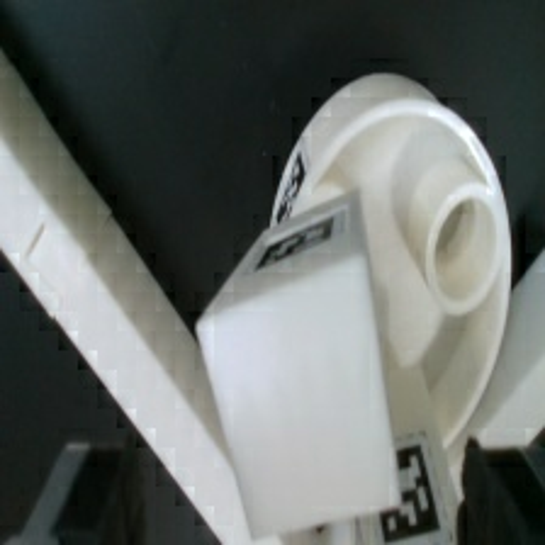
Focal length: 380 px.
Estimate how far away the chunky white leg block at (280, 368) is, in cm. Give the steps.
True span ≈ 3.5 cm
Edge pixels: (209, 379), (378, 355)
Span in pixels = sqrt((378 - 209)^2 + (379 - 355)^2) = 171 px
Distance = focal length * true span / span in pixels = 380 * 3.5 / 171 = 7.8 cm
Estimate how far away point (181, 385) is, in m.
0.17
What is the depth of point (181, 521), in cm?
21.9
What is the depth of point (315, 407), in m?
0.08
